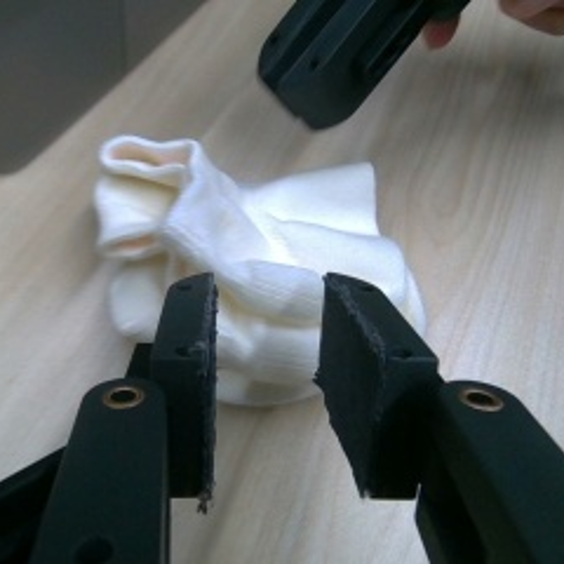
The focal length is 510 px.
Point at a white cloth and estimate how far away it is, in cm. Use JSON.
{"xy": [271, 233], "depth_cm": 12.7}
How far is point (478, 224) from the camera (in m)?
0.19
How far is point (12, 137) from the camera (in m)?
0.17
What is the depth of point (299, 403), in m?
0.15
